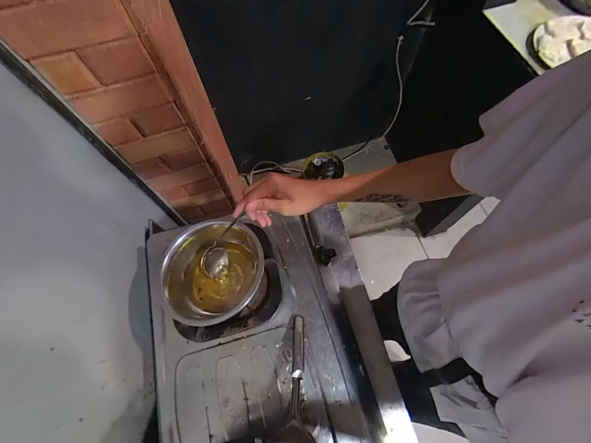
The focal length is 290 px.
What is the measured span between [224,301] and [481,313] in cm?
40.1

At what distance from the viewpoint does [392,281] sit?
1.38m

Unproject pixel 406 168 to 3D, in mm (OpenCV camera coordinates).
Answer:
(172, -81, 442)

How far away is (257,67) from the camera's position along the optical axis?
1048 millimetres

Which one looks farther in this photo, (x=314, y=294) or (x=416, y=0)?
(x=416, y=0)

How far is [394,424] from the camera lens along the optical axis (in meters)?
0.57

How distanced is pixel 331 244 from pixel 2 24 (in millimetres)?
669

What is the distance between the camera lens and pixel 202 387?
0.51m

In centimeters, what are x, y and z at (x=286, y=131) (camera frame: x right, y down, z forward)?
(-4.5, -46.6, 147.9)

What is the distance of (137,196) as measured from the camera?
69.5 centimetres

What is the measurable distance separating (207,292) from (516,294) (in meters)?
0.46

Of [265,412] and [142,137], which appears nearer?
[265,412]

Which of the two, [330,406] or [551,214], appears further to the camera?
[330,406]

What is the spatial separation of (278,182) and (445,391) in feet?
1.38

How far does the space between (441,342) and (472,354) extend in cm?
6.6

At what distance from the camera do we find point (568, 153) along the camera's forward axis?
233 mm

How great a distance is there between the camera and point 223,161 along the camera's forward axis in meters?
1.32

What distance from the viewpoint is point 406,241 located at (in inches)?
56.78

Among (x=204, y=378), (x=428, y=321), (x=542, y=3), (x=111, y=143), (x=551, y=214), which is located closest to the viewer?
(x=551, y=214)

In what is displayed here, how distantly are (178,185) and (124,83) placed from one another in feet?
1.13

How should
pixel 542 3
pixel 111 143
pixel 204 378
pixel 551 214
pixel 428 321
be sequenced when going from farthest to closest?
pixel 542 3 → pixel 111 143 → pixel 204 378 → pixel 428 321 → pixel 551 214

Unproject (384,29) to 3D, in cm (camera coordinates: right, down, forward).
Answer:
(28.6, -61.4, 91.8)

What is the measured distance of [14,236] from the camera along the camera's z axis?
42.0 cm
